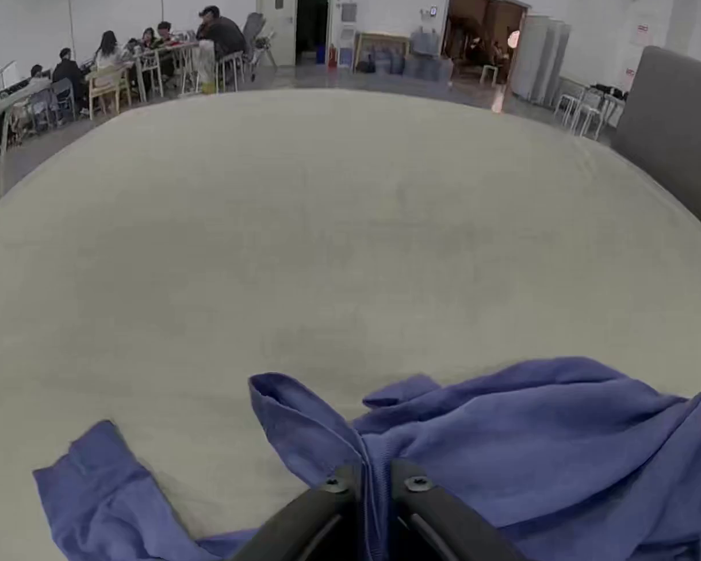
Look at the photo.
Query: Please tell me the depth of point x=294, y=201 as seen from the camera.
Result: I'd say 48.1 centimetres.
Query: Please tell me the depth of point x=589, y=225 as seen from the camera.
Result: I'd say 52.6 centimetres.
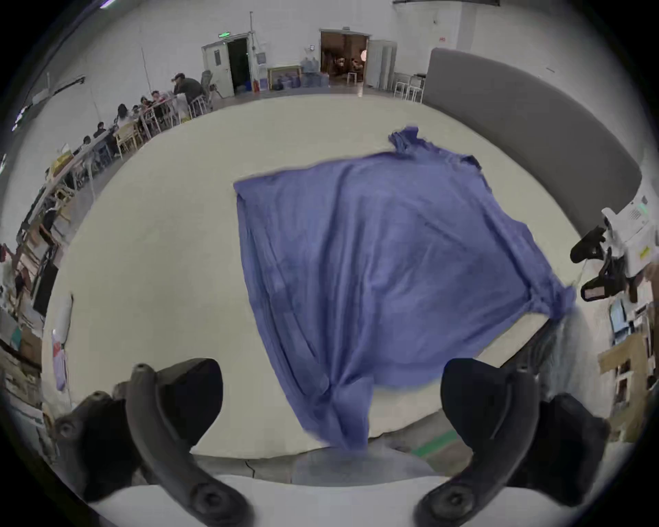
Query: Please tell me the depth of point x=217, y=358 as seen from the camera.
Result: I'd say 23.1 centimetres.
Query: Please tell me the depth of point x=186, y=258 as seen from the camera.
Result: I'd say 32.4 centimetres.
